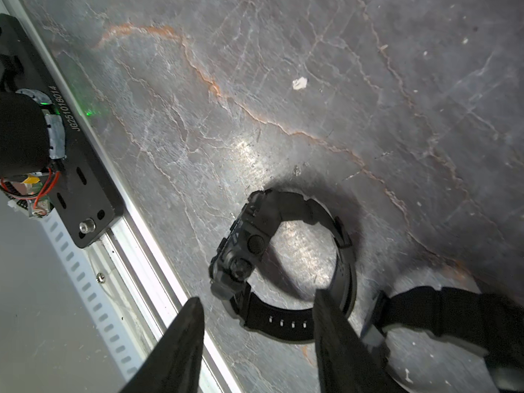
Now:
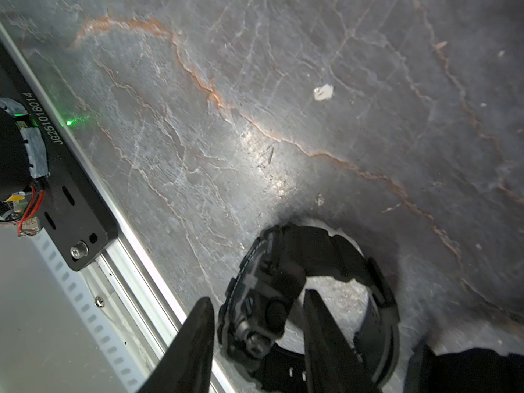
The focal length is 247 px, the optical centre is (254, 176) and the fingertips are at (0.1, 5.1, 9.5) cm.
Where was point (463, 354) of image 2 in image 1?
[409, 292]
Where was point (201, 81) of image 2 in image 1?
[204, 75]
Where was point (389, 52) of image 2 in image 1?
[347, 52]
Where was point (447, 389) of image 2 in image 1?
[392, 315]
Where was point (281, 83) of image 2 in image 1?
[267, 76]
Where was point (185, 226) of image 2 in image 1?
[184, 200]
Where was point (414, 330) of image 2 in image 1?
[374, 281]
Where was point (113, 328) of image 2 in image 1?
[111, 304]
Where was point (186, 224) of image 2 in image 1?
[186, 199]
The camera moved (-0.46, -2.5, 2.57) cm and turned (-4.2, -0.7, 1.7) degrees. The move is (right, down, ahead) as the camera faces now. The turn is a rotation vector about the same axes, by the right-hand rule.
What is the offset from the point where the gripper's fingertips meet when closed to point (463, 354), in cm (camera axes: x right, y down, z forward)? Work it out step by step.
Match in image 1: (409, 292)
Lens distortion: small
Without the rotation = (409, 292) rotated by (4.2, 0.7, -1.7) degrees = (412, 267)
Shift in y = 267 − 354 = -87 px
Pixels from centre = 267 − 176 = 91 px
Depth = (focal length × move down − pixels from centre × move ahead) / shift = (247 × (-2.5) − 91 × 2.57) / (-87) = (-617.5 − 233.87) / (-87) = -851.37 / (-87) = 9.8 cm
Right of the camera ≈ 8.3 cm
Down from the camera ≈ 6.6 cm
Offset = (right, down, depth) − fingertips = (8.3, 6.6, 9.8) − (0.1, 5.1, 9.5) = (8.2, 1.5, 0.3) cm
Between the fingers? no
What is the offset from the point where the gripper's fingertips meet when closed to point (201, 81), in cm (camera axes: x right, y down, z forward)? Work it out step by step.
Match in image 1: (204, 75)
Lens distortion: small, but non-square pixels can throw off triangulation
Depth ≈ 13.0 cm
Right of the camera ≈ -2.8 cm
Down from the camera ≈ -4.6 cm
Offset = (right, down, depth) − fingertips = (-2.8, -4.6, 13.0) − (0.1, 5.1, 9.5) = (-2.9, -9.7, 3.5) cm
Between the fingers? no
